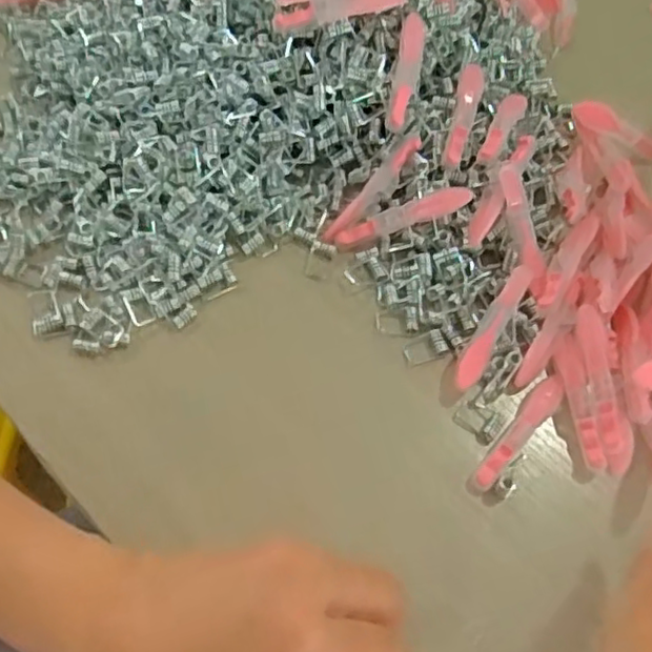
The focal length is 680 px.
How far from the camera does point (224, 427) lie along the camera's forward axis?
351 millimetres

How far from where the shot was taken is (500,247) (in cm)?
39.6

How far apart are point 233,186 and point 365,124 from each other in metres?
0.088

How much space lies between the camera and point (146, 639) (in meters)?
0.229

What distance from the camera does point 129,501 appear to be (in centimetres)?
33.3

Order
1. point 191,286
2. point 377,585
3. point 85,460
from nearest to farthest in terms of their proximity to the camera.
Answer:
point 377,585 < point 85,460 < point 191,286

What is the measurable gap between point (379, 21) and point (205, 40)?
0.105 metres

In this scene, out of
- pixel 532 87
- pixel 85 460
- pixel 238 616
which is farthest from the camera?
pixel 532 87

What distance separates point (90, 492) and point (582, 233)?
0.302m

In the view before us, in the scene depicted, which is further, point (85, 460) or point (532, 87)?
point (532, 87)

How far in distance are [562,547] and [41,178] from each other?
1.124 ft

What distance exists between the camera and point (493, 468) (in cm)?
33.9

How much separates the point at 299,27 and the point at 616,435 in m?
0.289

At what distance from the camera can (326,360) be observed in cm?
36.9

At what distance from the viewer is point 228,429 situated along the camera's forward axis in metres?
0.351

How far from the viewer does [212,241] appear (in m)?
0.378

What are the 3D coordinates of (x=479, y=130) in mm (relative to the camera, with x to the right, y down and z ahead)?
(92, -117, 411)

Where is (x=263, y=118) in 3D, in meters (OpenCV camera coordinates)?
(-0.037, -0.122, 0.398)

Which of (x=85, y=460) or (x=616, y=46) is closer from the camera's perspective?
(x=85, y=460)

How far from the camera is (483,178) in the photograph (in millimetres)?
397

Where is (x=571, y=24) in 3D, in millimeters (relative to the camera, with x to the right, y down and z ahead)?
(175, -215, 490)

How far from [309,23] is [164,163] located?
12.1 cm

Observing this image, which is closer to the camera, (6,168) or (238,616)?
(238,616)
